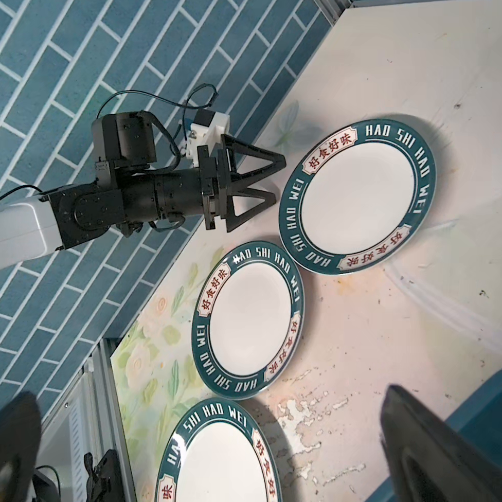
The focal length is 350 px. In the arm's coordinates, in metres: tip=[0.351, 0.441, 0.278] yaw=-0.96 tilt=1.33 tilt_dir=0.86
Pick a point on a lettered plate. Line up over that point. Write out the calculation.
Lettered plate: pixel (362, 183)
Where the gripper would land: (482, 494)
Gap right in the image ≈ 0.012 m (measured parallel to the ground, though from here the point appears left of the landing spot)
Gap up in the image ≈ 0.269 m
Image right, in the arm's axes = (cos(yaw), sin(yaw)) = (cos(-0.96), sin(-0.96)) = (0.574, -0.819)
Image up, in the arm's axes = (-sin(yaw), cos(yaw)) = (0.819, 0.574)
Move = gap right * image right + gap up * image up = 0.012 * (0.574, -0.819) + 0.269 * (0.819, 0.574) = (0.227, 0.145) m
New position = tip + move = (0.351, 0.441) + (0.227, 0.145) = (0.578, 0.586) m
Length of the move = sqrt(0.227^2 + 0.145^2) = 0.269 m
Already lined up (within 0.02 m)? 0.269 >= 0.02, so no
